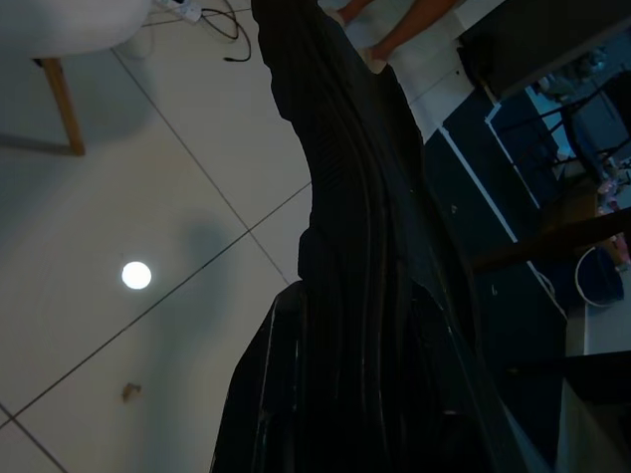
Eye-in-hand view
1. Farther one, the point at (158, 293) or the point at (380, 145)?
The point at (158, 293)
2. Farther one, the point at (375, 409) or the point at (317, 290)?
The point at (317, 290)
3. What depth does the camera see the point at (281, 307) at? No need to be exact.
0.09 metres
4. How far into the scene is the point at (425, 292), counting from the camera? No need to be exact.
0.09 metres
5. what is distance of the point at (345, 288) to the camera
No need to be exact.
0.09 metres
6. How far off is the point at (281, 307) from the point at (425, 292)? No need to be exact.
0.03 metres
